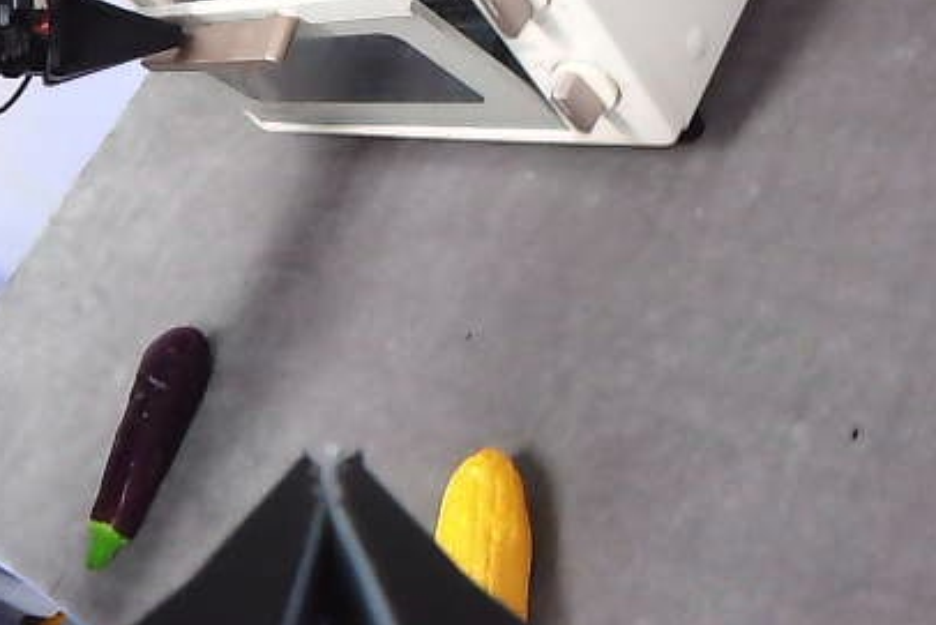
From the viewpoint of this photo, the dark purple eggplant at (x=151, y=418) is six hundred seventy-seven millimetres away.
The maximum extent of the dark purple eggplant at (x=151, y=418) is roughly one hundred sixty-five millimetres.
The real-world width of the dark purple eggplant at (x=151, y=418) is close to forty-two millimetres.
